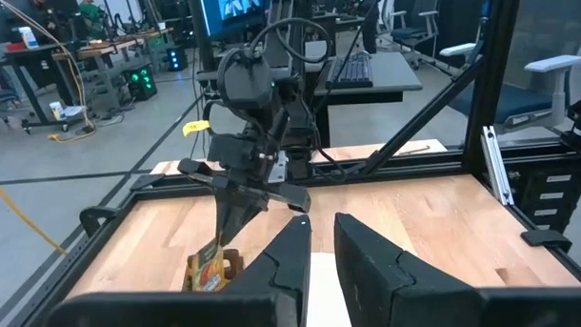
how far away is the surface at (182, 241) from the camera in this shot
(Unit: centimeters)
54.2 centimeters
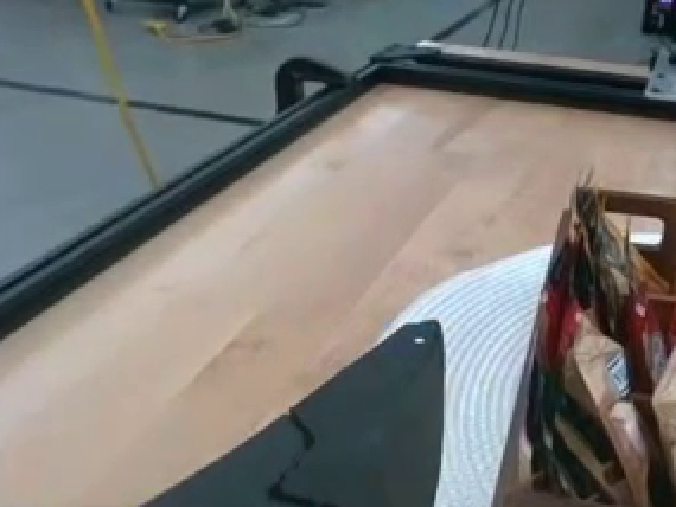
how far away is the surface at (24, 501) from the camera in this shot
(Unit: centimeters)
35.2 centimeters
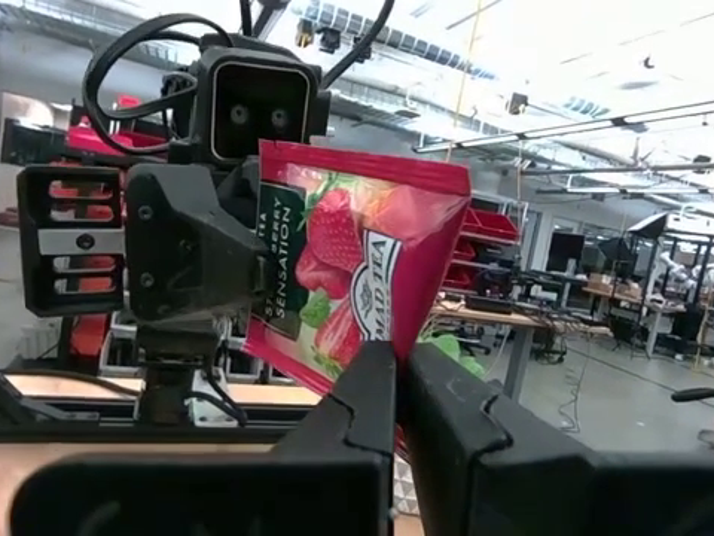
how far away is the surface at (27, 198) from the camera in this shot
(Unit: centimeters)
17.4 centimeters
